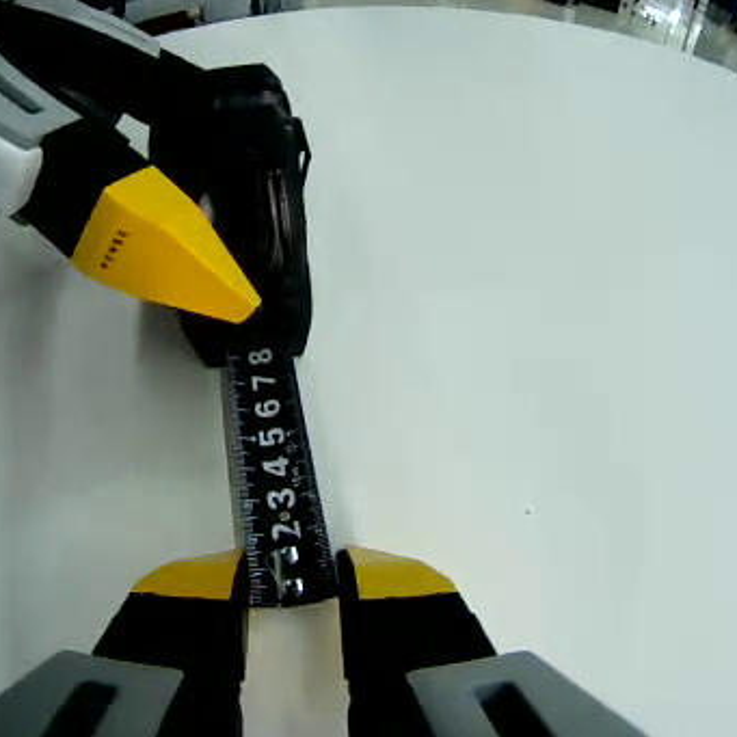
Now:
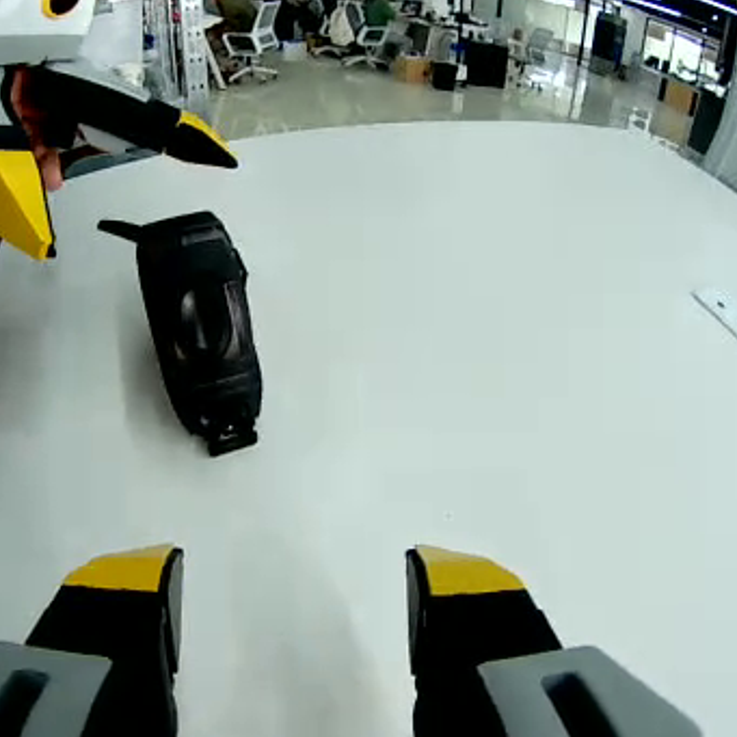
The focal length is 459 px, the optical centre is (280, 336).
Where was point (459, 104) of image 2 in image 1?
[570, 21]
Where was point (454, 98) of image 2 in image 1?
[565, 13]
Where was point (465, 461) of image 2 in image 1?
[567, 460]
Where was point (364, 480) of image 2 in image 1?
[433, 467]
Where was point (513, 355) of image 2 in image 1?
[642, 319]
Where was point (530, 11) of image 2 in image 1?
out of view
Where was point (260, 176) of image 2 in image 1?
[350, 48]
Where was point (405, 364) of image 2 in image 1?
[511, 305]
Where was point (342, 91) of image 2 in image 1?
out of view
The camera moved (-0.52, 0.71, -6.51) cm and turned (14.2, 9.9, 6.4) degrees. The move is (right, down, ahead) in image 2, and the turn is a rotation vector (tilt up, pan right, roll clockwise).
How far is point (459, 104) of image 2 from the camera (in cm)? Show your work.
Match in image 1: (570, 21)
Lens distortion: too large to triangulate
Depth ≈ 318.2 cm
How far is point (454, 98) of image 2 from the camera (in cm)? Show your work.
Match in image 1: (565, 13)
Lens distortion: too large to triangulate
Depth ≈ 332.9 cm
